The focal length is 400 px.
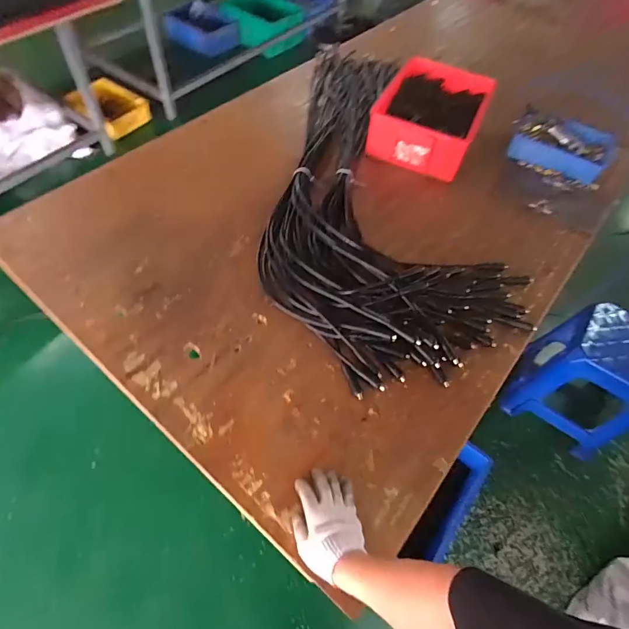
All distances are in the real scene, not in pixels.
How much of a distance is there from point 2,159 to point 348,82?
1.78 metres

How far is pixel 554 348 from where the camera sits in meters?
1.61

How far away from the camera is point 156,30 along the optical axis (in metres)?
2.08

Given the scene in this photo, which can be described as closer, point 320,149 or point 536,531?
point 320,149

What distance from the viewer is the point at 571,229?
3.837ft

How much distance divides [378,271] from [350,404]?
0.33m

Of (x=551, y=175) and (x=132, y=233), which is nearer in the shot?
(x=132, y=233)

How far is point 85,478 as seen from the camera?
4.472ft

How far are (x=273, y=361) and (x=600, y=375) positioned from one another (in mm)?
1138

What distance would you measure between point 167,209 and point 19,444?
1.03 m

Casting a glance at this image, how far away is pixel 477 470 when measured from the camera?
1.42m

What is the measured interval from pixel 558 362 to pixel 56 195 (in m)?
1.75

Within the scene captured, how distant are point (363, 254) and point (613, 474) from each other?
4.231 ft

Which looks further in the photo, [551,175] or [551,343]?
[551,343]

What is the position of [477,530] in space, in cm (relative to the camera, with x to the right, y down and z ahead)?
(55.4, 73.3, 136.2)

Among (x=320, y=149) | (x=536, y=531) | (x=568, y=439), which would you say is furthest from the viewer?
(x=568, y=439)

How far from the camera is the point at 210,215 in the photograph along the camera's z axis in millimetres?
1110

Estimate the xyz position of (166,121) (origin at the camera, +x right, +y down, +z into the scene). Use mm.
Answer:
(-898, -1174, 2432)

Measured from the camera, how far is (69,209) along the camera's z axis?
105.1 cm

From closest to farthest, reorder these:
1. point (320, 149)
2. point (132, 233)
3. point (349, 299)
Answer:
point (349, 299) < point (132, 233) < point (320, 149)

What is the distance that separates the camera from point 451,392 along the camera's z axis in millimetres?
852

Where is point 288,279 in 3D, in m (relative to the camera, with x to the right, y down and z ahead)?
(-0.063, -0.086, 0.974)

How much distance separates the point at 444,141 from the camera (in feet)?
3.76
